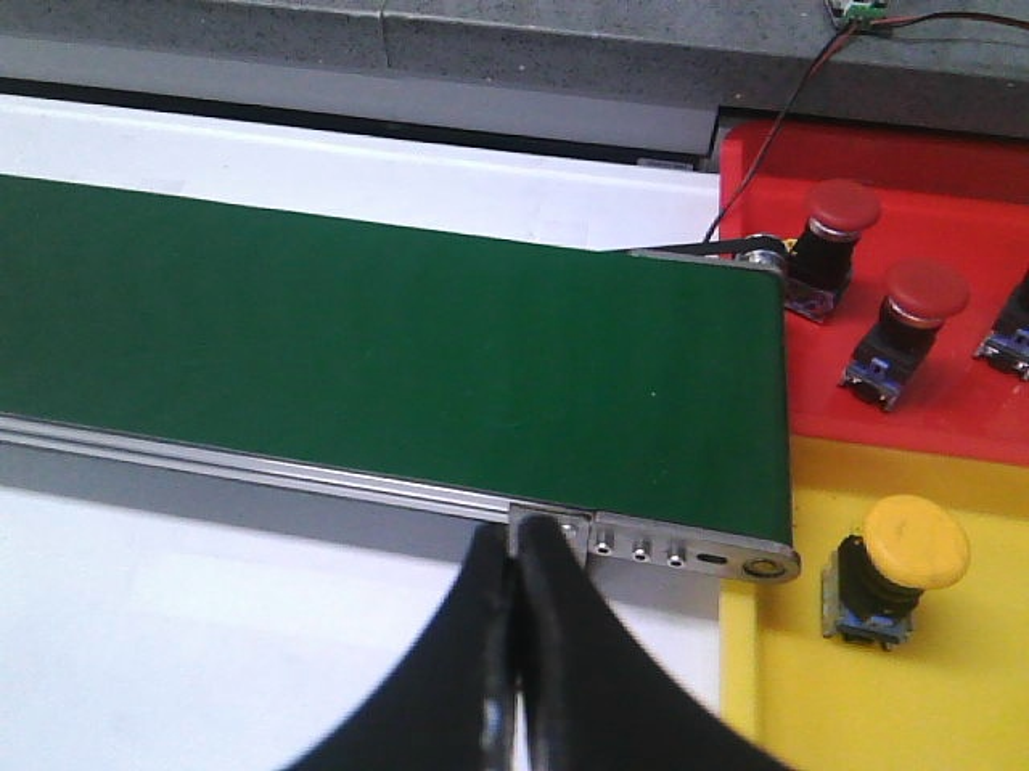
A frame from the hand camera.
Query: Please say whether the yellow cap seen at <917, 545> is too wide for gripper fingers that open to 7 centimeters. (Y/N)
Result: N
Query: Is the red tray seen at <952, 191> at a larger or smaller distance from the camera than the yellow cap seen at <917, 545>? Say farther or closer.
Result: farther
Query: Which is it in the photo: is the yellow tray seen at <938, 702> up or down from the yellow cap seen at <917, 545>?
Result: down
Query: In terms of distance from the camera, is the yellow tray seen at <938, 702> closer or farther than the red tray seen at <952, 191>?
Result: closer
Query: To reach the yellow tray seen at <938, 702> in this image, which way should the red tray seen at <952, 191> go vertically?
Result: down
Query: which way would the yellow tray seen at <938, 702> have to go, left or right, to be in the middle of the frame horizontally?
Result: left
